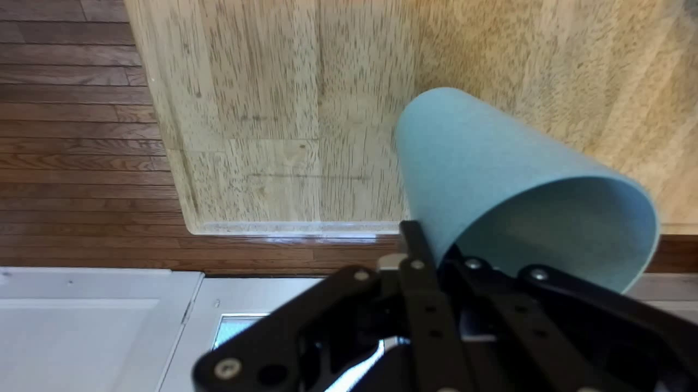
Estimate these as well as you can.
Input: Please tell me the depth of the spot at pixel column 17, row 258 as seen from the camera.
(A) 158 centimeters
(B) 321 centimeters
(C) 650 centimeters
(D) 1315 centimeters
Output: A
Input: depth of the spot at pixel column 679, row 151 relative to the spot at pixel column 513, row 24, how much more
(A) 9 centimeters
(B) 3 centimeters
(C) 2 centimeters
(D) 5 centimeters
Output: D
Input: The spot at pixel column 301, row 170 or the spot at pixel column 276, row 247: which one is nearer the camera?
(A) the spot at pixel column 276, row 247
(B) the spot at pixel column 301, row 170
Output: B
